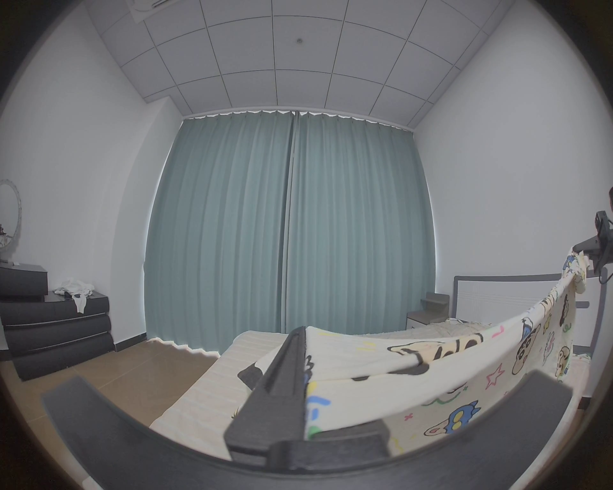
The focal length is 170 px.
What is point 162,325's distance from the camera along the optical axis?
1.329 m

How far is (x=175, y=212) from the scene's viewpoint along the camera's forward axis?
148.5cm

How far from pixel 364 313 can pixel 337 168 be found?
152.4 cm

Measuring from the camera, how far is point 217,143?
1.630m

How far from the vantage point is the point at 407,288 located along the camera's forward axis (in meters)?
1.576

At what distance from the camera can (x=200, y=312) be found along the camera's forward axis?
54.97 inches

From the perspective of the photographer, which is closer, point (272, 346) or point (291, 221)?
point (272, 346)

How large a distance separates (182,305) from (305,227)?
149.0 centimetres

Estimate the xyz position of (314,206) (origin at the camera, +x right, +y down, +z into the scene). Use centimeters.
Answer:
(7.5, -38.3, 159.5)

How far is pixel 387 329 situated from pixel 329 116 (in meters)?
2.626

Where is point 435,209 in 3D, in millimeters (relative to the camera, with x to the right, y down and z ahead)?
(1543, -430, 1628)

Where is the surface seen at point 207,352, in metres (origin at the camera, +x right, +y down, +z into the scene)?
(-1.021, 1.111, 1.355)

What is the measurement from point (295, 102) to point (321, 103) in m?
0.314

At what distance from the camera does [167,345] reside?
1.305m

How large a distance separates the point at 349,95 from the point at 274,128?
0.991 metres

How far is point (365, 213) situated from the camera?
1628mm

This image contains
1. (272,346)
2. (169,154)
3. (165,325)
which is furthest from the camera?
(169,154)

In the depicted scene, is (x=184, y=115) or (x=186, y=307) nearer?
(x=186, y=307)

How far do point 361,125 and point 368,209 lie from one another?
1.213 meters

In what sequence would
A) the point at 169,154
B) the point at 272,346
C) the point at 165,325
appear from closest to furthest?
1. the point at 272,346
2. the point at 165,325
3. the point at 169,154

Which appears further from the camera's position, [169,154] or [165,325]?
[169,154]

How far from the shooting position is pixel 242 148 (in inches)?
64.30

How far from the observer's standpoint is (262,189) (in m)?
1.579
